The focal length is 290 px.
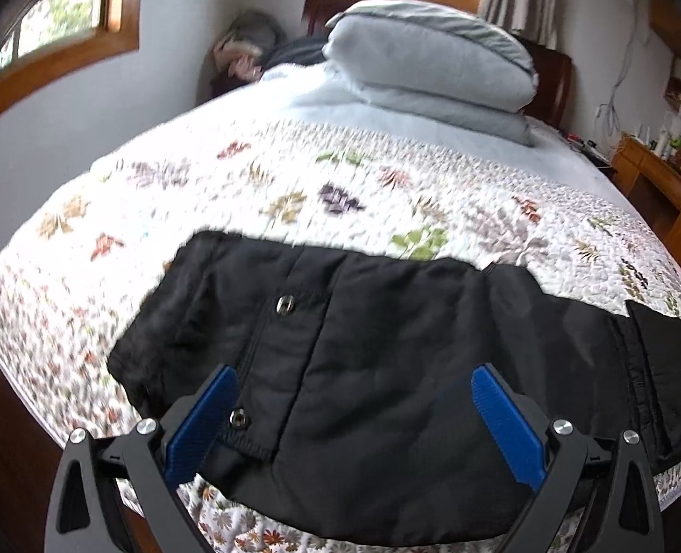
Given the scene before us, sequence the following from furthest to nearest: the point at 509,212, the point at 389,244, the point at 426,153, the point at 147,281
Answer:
the point at 426,153 → the point at 509,212 → the point at 389,244 → the point at 147,281

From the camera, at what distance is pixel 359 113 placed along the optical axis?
0.864 metres

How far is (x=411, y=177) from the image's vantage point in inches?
21.76

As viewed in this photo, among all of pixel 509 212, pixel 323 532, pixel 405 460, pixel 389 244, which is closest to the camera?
pixel 323 532

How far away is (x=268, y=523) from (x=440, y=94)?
1.145 m

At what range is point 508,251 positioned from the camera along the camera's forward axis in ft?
1.325

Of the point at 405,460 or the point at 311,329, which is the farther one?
the point at 311,329

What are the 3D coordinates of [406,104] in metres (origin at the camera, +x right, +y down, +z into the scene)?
(0.229, -0.632, 0.894)

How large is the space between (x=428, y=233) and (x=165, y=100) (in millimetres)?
1695

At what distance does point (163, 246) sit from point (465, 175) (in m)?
0.628

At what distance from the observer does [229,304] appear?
0.215m

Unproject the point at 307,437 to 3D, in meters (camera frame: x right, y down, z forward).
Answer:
(-0.022, 0.102, 0.161)

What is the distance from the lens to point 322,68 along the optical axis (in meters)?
1.070

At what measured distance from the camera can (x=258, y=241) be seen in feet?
0.835

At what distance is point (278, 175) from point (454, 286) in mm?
389

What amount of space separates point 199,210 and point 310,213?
0.573ft

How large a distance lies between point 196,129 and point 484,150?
0.873 m

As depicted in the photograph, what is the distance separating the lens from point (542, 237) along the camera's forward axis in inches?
17.78

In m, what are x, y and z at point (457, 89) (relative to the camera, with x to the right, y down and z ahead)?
(0.391, -0.657, 0.784)

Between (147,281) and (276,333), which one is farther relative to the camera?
(147,281)

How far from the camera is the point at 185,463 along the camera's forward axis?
6.2cm

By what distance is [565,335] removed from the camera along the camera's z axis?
20.7 cm
